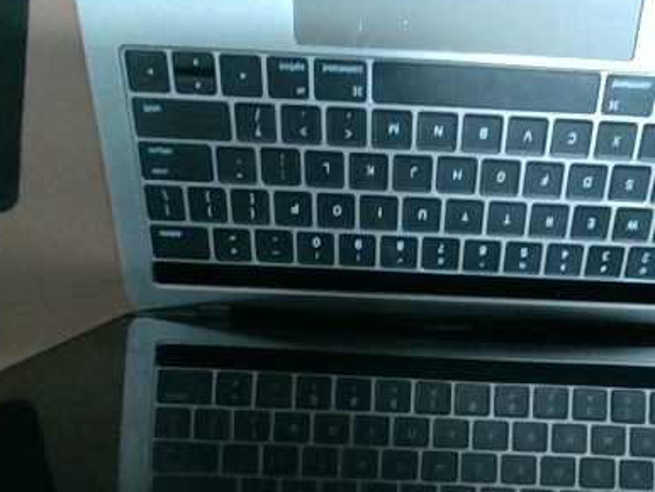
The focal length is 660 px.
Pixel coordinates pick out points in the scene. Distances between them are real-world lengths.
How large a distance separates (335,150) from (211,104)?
0.176 feet

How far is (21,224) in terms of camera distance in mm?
324

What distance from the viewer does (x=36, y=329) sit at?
1.130ft

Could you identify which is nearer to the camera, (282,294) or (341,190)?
(341,190)

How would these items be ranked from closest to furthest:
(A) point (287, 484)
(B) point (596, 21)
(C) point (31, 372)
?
(A) point (287, 484), (C) point (31, 372), (B) point (596, 21)

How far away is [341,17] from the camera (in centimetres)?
26.7

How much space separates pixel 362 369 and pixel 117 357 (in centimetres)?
8.9

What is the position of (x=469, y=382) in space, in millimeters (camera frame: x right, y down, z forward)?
(49, 48, 223)

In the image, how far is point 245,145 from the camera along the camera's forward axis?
291 millimetres

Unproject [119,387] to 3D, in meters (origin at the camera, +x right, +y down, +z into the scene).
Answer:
(-0.065, 0.045, 0.215)

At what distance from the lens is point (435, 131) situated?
27.7 centimetres

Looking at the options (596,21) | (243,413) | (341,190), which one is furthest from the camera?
(341,190)

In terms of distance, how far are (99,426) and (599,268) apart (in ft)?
0.715

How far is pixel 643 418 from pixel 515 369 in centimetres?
5.9

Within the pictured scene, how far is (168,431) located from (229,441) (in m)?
0.018

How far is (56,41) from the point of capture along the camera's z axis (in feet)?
0.956

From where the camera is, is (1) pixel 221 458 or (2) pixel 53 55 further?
(2) pixel 53 55

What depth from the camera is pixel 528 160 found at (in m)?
0.276

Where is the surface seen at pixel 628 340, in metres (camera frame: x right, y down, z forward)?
(0.141, 0.044, 0.291)

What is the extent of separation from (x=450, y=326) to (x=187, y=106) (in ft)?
0.494

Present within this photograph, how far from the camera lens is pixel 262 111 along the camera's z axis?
0.284 m

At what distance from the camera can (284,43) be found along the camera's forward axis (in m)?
0.273

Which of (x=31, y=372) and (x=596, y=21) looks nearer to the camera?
(x=31, y=372)
